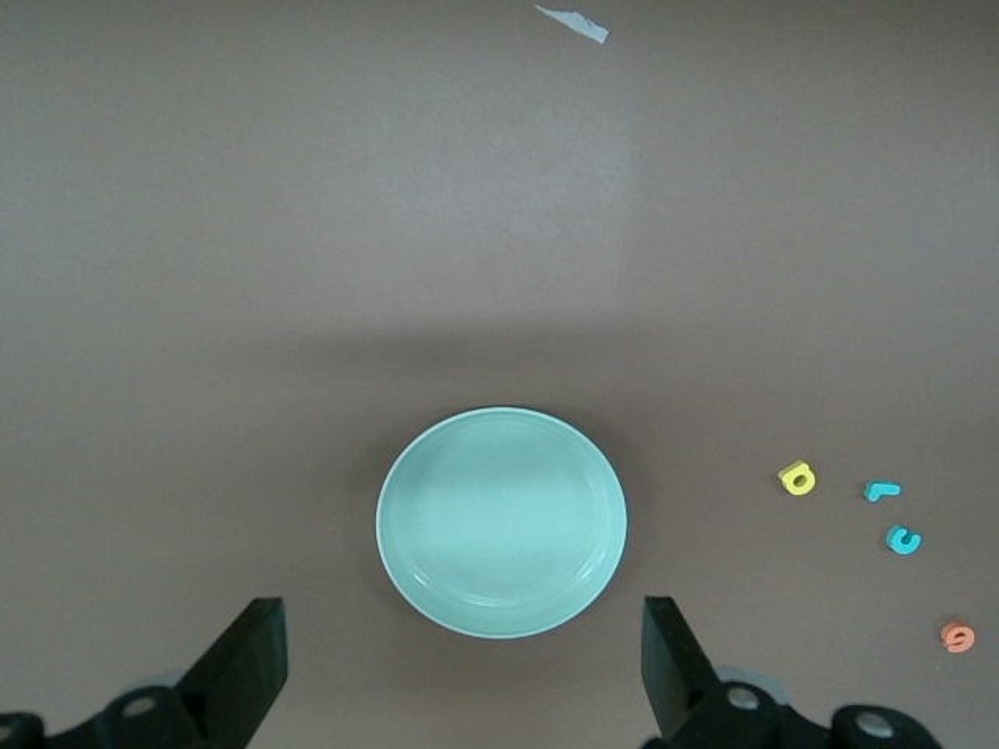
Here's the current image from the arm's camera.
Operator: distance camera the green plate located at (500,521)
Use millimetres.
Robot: 499 millimetres
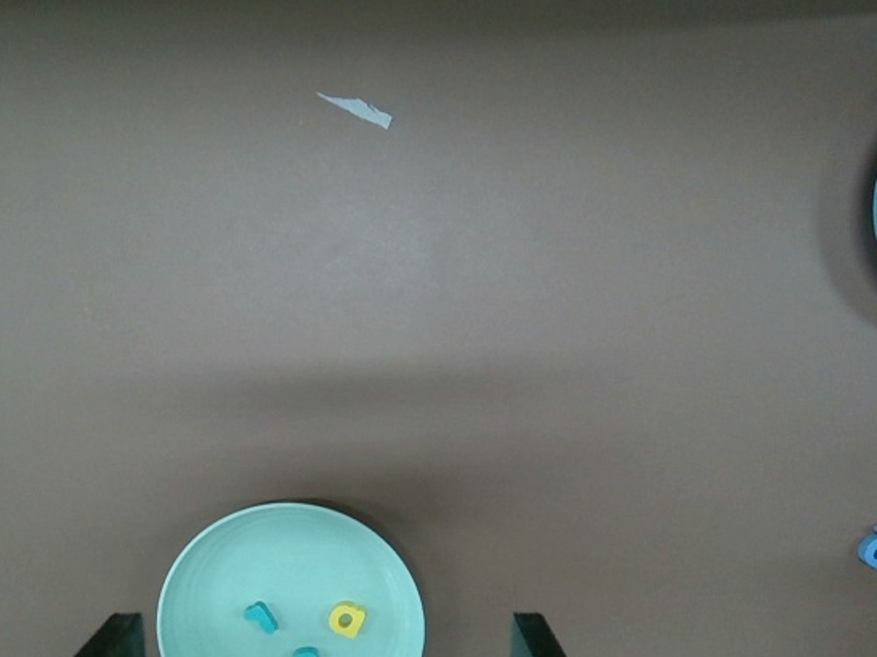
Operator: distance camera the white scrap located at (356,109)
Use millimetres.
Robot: 431 millimetres
